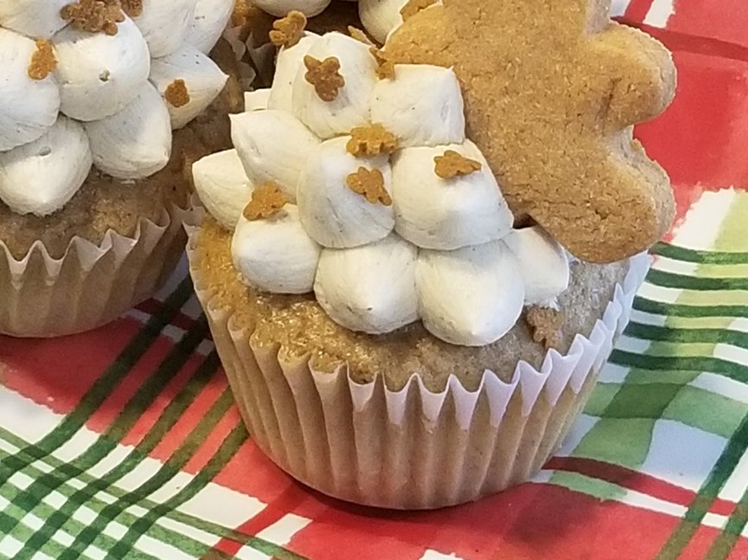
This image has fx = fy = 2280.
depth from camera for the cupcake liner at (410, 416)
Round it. 0.36 meters
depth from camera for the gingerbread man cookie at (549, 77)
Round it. 0.34 meters
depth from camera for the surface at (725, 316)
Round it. 0.40 meters
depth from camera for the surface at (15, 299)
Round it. 0.40 meters
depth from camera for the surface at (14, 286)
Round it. 0.39 meters
